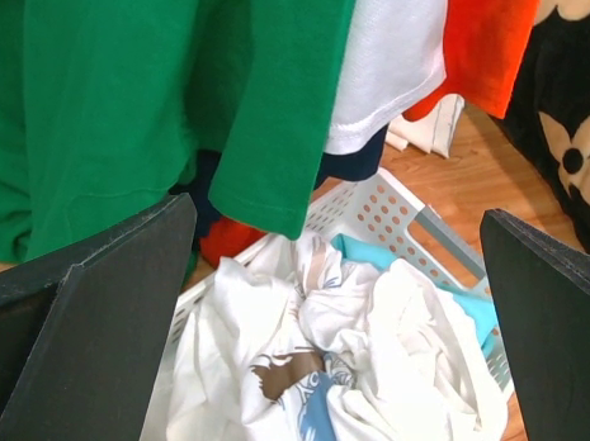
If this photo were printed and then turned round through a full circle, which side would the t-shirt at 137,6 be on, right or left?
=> left
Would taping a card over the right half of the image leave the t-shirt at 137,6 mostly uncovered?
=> yes
